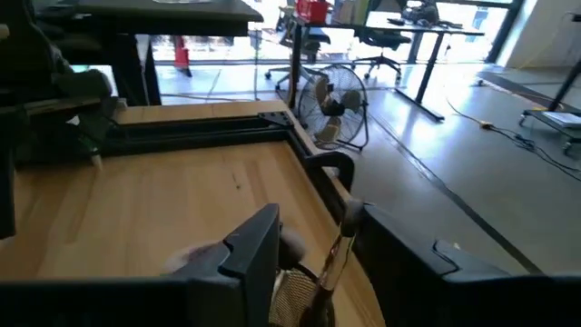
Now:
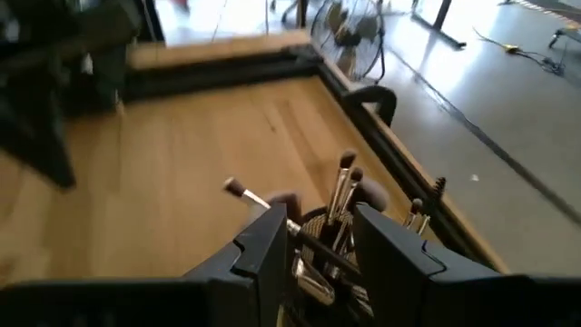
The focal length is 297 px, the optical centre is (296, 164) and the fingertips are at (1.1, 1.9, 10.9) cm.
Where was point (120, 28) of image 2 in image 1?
[92, 93]
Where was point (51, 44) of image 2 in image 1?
[21, 104]
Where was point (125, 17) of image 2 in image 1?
[103, 82]
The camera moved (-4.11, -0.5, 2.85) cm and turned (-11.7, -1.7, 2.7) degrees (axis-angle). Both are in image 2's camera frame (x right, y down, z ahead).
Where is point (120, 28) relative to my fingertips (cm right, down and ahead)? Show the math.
Same point in image 1: (92, 93)
Lens distortion: small
With the camera's turn undone = (92, 93) rotated by (11.7, 1.7, -2.7) degrees = (86, 37)
Disparity in x = 86 - 120 = -34 px
Pixels from centre = 86 - 296 = -210 px
Depth = (focal length * move right - pixels from centre * move ahead) / disparity = (297 * (-4.11) - (-210) * 2.85) / (-34) = (-1220.67 - (-598.5)) / (-34) = -622.17 / (-34) = 18.3 cm
Right of the camera: about -11.0 cm
Down from the camera: about -8.5 cm
From the fingertips = (right, down, depth) - fingertips = (-11.0, -8.5, 18.3) - (1.1, 1.9, 10.9) = (-12.1, -10.4, 7.4) cm
Between the fingers? no
